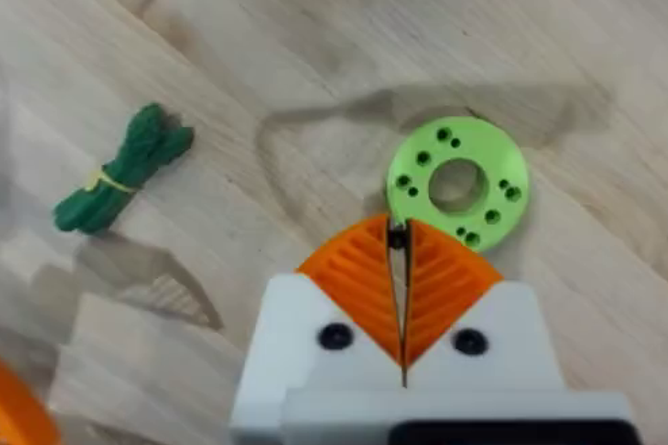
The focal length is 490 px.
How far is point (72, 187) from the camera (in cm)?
32.6
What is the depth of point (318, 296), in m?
0.157
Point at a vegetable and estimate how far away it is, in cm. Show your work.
Pixel: (123, 168)
Edge pixels: (77, 230), (175, 115)
Size in the image = √((175 − 77)² + (230 − 115)²) = 151 px
Real size ≈ 9.4 cm
Distance from the camera = focal length × real size / size in the image = 490 × 9.4 / 151 = 30.5 cm
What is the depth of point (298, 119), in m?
0.320
